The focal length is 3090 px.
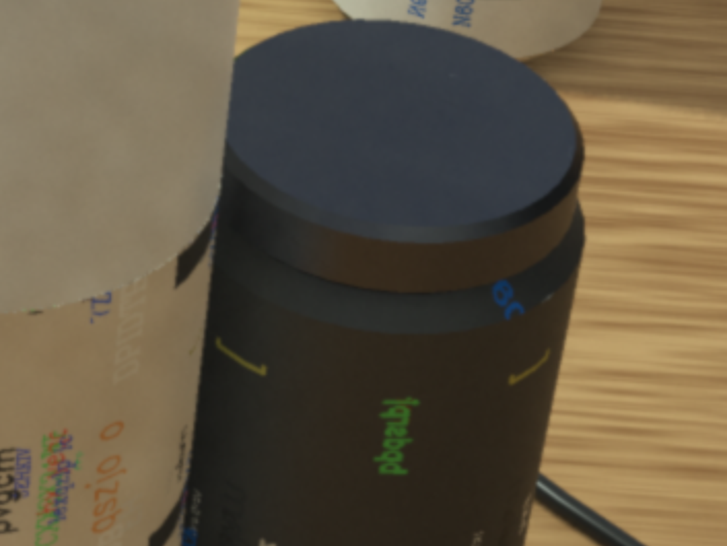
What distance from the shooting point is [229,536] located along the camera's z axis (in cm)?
58.7

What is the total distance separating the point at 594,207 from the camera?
0.803m

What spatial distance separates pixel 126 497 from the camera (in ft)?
1.751

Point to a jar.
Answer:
[371, 388]

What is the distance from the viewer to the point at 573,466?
0.720m

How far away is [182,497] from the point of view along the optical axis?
56.1cm

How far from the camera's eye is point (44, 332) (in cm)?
49.7

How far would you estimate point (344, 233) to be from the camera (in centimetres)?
54.0

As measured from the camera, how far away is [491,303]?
1.818 feet

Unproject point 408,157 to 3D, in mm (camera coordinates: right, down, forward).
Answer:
(8, -21, 557)

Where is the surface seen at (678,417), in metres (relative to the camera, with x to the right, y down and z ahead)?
(0.075, 0.034, 0.739)
